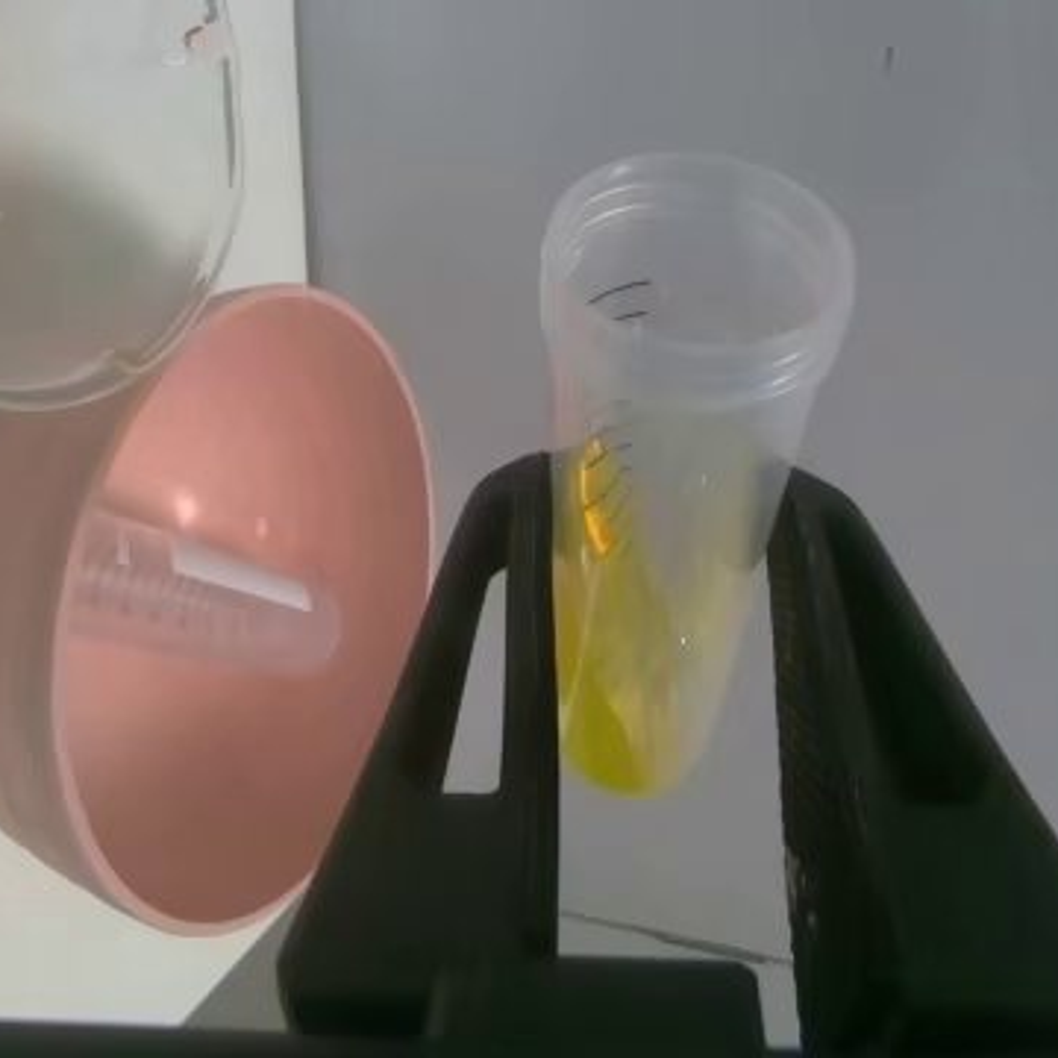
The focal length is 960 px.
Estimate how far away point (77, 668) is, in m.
0.246
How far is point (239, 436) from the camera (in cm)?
26.5
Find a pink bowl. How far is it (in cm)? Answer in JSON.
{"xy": [163, 765], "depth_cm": 25.8}
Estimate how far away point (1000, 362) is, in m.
0.292
